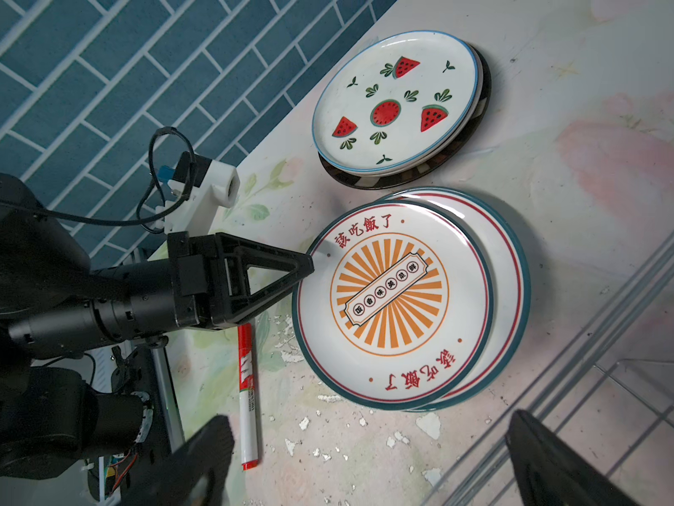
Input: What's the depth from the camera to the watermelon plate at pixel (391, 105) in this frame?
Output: 0.361 m
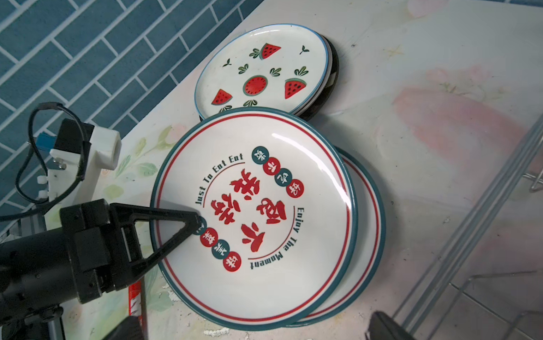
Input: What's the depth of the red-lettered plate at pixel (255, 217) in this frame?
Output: 0.230 m
